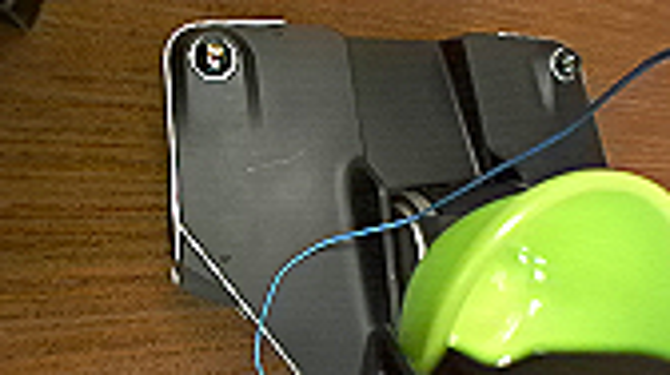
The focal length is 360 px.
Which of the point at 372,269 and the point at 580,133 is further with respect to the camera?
the point at 580,133

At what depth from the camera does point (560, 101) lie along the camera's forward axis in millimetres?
579

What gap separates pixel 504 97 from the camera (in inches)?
21.58

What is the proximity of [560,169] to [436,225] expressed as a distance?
0.320 meters

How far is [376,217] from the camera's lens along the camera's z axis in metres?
0.408

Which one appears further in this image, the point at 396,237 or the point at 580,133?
the point at 580,133

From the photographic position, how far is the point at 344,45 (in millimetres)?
485

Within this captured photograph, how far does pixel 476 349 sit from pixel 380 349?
5.3cm

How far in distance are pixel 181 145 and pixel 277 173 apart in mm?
110

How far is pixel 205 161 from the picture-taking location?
0.405 metres

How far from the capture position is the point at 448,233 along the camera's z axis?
0.417 feet

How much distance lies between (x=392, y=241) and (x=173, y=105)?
0.287 meters

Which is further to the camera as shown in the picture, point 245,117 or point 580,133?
point 580,133

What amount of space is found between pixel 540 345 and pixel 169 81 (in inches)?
16.63

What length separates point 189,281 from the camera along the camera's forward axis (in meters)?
0.403

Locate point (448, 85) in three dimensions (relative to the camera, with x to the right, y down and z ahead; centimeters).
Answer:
(17.8, -16.0, 56.5)

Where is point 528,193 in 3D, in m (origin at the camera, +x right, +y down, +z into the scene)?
(0.057, 0.002, 0.107)

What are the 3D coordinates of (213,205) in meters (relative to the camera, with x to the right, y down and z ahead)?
(-0.133, 0.019, 0.398)

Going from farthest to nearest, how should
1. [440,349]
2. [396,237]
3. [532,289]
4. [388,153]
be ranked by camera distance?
[388,153] > [396,237] > [532,289] > [440,349]

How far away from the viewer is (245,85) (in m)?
0.435

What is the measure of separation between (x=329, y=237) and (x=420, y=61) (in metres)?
0.326

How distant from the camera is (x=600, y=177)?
0.101m

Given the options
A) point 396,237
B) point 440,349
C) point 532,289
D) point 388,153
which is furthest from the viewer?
point 388,153
